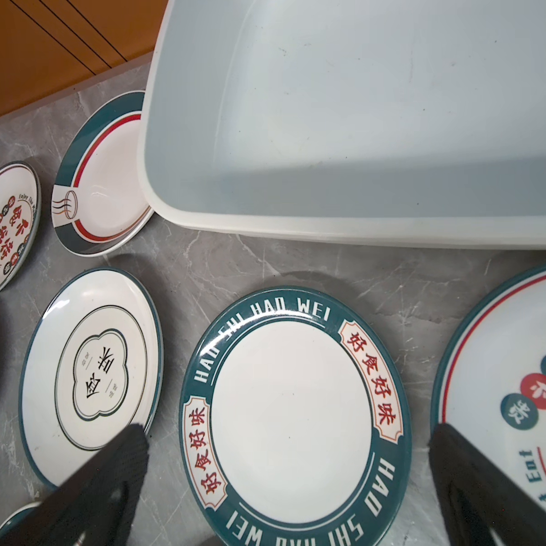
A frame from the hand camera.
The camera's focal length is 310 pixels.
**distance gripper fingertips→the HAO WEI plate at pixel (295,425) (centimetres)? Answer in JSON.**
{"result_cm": 15}

